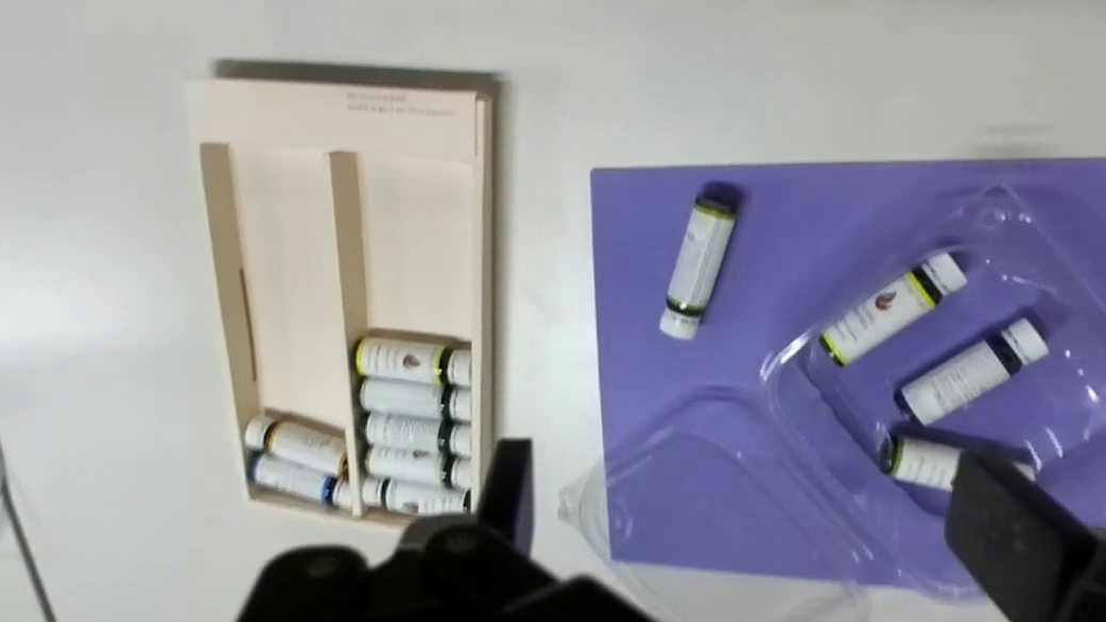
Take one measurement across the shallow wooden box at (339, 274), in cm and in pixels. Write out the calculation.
Actual size ≈ 23.1 cm
Edge pixels: (339, 83), (340, 435)
Apparent size = sqrt((340 - 339)^2 + (435 - 83)^2) = 352 px
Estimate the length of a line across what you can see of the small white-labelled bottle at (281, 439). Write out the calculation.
Actual size ≈ 7.7 cm
Edge pixels: (245, 428), (347, 459)
Apparent size = sqrt((347 - 245)^2 + (459 - 428)^2) = 107 px
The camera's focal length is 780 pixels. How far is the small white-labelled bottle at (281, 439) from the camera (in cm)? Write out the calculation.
Depth = focal length * actual size / apparent size = 780 * 7.7 / 107 = 56.1 cm
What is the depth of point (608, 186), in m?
0.45
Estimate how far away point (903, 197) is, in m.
0.41
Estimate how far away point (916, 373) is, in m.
0.45
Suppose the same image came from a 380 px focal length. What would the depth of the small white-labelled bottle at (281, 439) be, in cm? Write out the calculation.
Depth = focal length * actual size / apparent size = 380 * 7.7 / 107 = 27.3 cm
